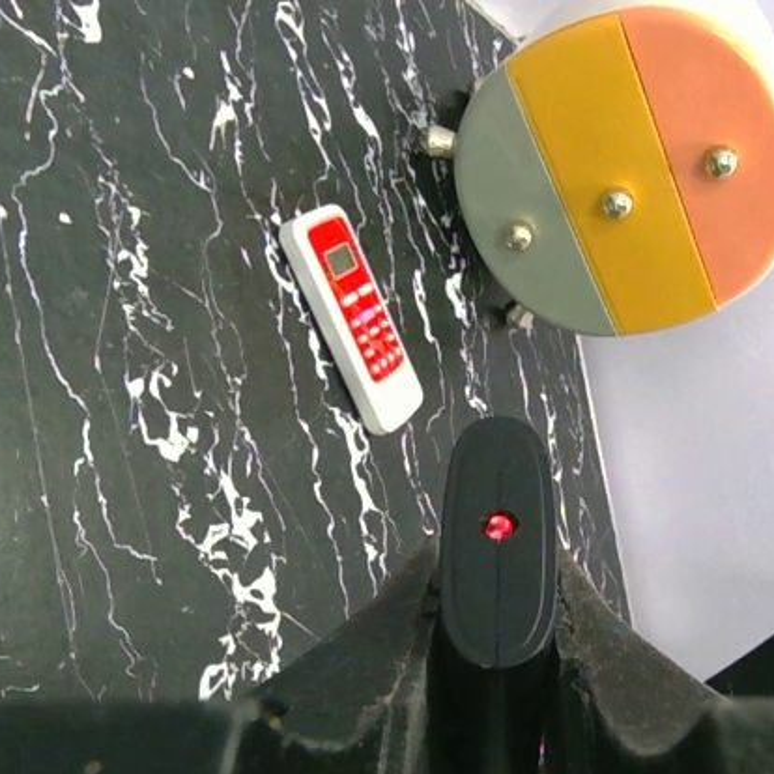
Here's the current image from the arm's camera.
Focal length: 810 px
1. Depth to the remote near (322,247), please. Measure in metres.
0.456 m
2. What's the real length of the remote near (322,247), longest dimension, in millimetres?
132 mm
